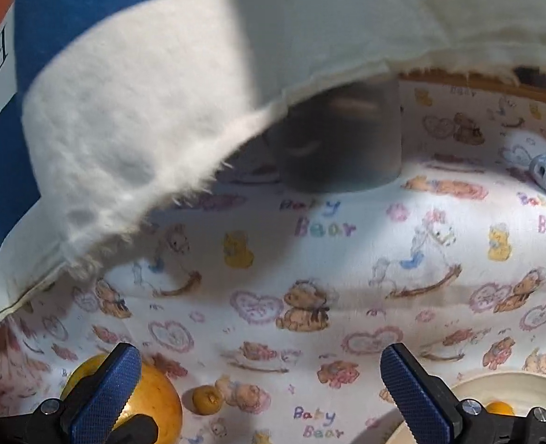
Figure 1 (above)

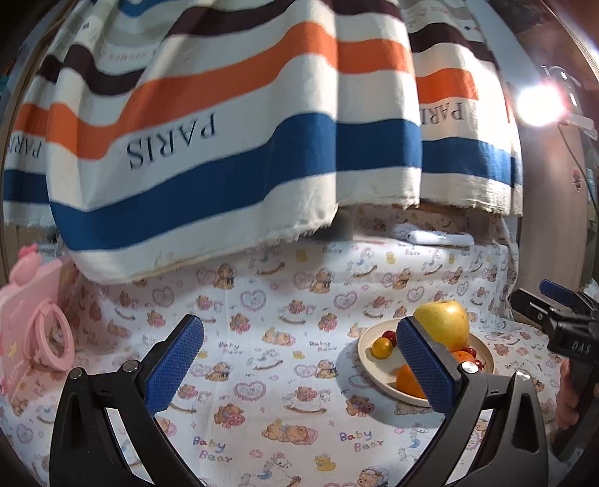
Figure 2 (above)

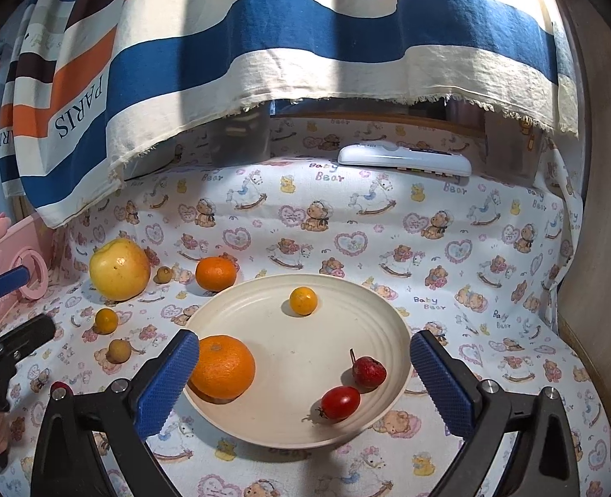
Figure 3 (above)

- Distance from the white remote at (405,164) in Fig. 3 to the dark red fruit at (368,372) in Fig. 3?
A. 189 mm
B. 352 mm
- A
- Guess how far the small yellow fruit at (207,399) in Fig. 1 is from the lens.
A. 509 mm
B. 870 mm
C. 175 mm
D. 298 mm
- C
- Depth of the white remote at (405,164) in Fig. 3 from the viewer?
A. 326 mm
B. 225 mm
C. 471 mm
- B
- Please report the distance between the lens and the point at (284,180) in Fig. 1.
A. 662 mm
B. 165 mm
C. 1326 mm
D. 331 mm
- B
